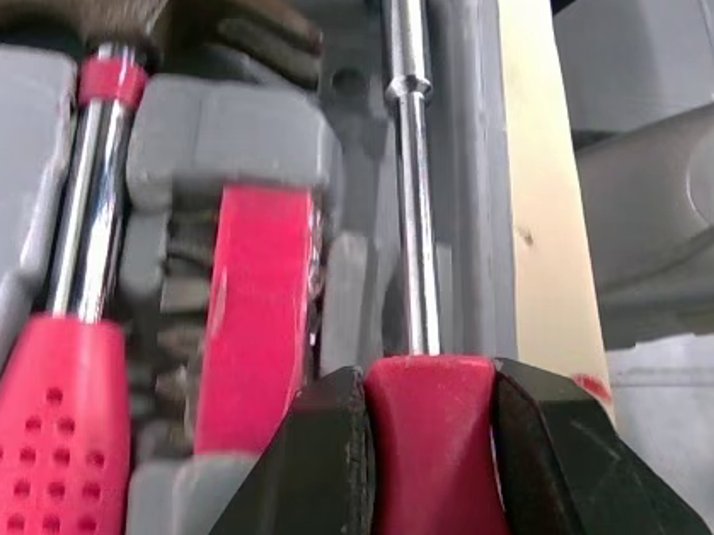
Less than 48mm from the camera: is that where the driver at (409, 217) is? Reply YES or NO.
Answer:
NO
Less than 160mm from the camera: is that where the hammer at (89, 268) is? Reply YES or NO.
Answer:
YES
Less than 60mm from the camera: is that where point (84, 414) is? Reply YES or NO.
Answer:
NO
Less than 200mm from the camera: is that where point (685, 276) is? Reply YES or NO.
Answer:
NO
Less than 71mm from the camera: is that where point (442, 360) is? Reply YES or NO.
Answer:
NO
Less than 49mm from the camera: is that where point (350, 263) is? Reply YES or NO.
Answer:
NO
